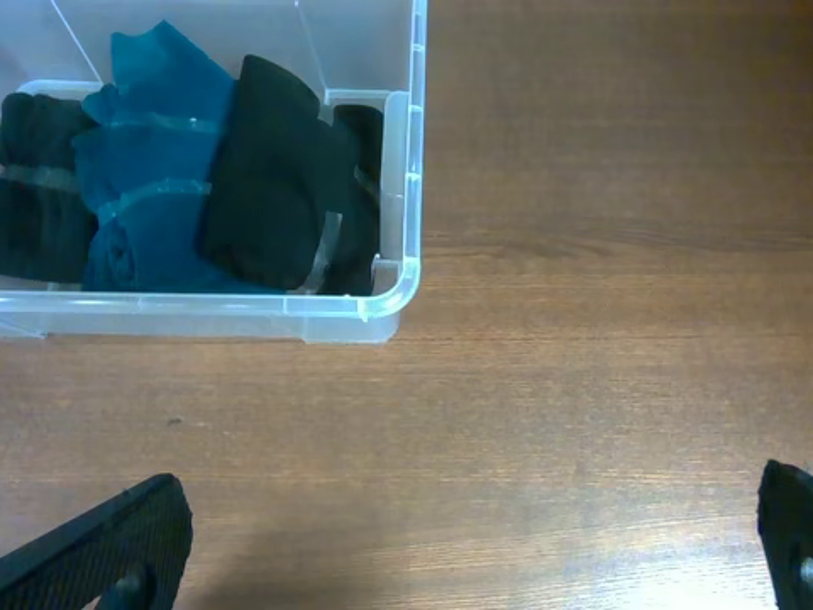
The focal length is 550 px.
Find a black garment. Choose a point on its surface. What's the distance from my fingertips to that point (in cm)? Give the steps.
Where the fingertips would meet: at (447, 505), depth ~ 9.5 cm
Black garment: at (31, 222), depth ~ 40.9 cm
Forward = object depth - fingertip depth = 40.9 - 9.5 = 31.4 cm
Right of the fingertips ~ -31.4 cm
Down from the fingertips ~ -9.5 cm
Straight-line distance = sqrt(forward**2 + right**2 + down**2) = sqrt(31.4**2 + (-31.4)**2 + (-9.5)**2) = 45.4 cm
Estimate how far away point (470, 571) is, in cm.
38.6
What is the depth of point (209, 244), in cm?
35.4
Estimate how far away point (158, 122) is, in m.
0.407
